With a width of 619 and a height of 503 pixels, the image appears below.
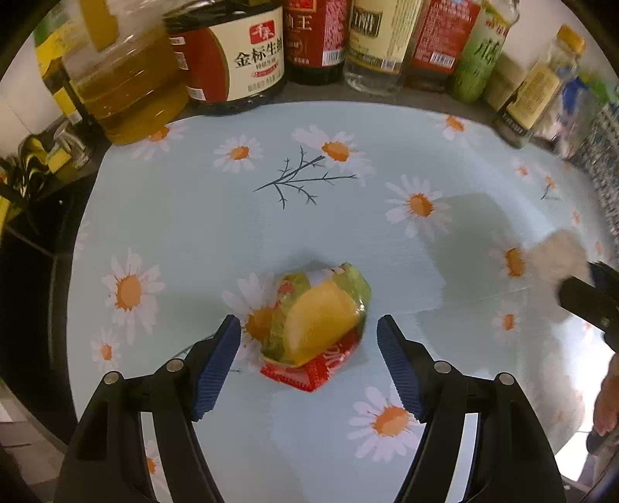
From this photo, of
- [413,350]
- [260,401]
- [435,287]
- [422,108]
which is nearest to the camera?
[413,350]

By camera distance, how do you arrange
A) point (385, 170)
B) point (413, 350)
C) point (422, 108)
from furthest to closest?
point (422, 108) → point (385, 170) → point (413, 350)

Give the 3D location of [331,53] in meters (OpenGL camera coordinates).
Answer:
(0.020, 0.191, -0.162)

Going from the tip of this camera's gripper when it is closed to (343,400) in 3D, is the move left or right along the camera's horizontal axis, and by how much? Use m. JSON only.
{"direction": "right", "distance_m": 0.019}

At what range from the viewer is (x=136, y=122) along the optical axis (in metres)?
0.160

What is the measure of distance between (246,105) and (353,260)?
0.164 meters

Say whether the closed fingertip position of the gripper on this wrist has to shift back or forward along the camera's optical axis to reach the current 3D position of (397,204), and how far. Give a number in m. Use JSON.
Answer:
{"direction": "forward", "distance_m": 0.028}

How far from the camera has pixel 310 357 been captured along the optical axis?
0.110 m

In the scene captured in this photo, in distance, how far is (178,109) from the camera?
0.183m

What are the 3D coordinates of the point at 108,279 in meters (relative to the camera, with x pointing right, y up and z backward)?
(-0.157, -0.016, -0.135)

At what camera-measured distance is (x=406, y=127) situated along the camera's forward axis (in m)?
0.184

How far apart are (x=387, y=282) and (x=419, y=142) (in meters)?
0.132

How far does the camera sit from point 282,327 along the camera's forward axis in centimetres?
11.7

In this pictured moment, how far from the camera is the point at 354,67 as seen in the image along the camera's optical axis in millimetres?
172

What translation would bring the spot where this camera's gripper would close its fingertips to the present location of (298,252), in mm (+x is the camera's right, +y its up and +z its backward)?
(-7, 38, -15)

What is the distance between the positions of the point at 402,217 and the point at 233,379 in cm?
15.1

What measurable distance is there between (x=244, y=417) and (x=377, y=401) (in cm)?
7.9

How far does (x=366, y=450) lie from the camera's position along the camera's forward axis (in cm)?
10.9

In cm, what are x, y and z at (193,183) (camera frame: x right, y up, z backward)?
(-8.9, 5.7, -16.0)

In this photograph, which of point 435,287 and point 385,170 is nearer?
point 435,287

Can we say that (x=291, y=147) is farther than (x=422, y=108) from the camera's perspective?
No

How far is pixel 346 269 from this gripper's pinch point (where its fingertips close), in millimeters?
36

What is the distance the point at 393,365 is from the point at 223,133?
0.677ft

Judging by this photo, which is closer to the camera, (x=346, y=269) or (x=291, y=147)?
(x=346, y=269)

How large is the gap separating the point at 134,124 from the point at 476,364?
0.357 metres

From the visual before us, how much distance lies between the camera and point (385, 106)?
0.192 m

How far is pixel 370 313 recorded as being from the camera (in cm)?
13.6
